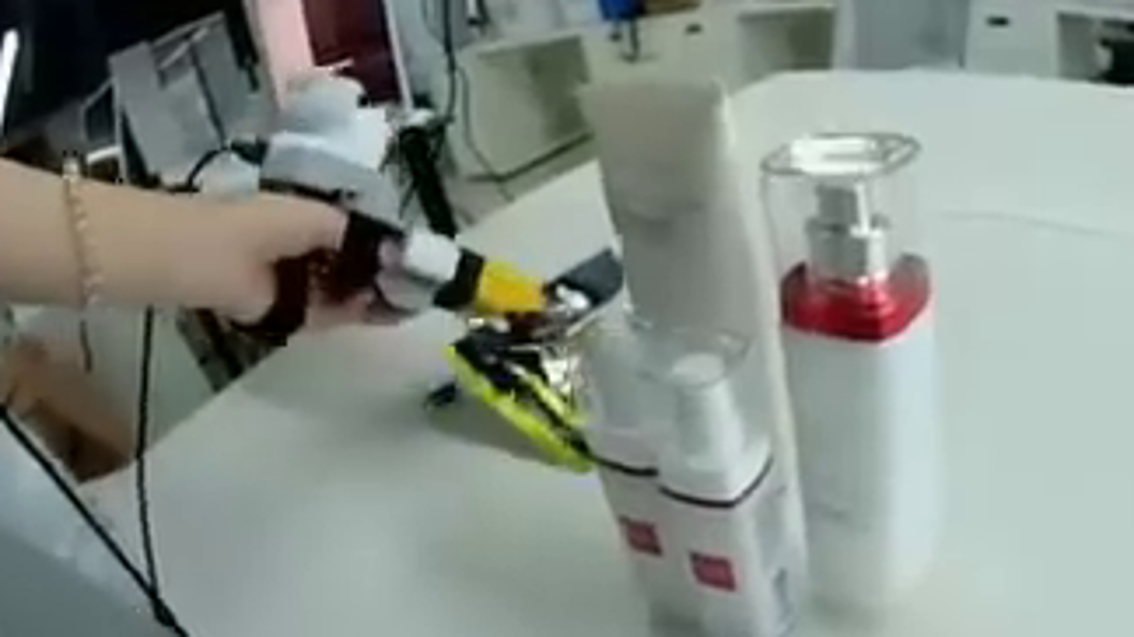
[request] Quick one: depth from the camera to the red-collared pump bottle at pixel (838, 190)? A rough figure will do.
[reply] 18 cm
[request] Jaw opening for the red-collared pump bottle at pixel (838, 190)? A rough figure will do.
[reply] 4 cm
